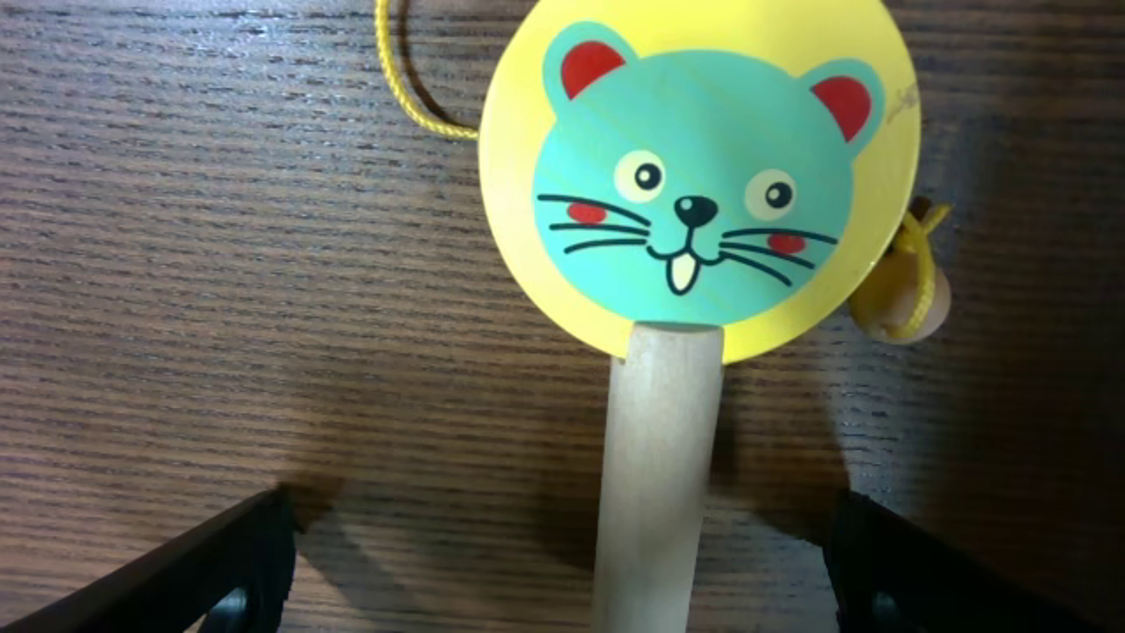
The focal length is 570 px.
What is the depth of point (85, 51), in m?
0.072
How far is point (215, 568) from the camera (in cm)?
7.5
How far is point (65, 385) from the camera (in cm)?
9.1
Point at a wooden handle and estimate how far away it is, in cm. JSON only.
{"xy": [665, 380], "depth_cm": 7.2}
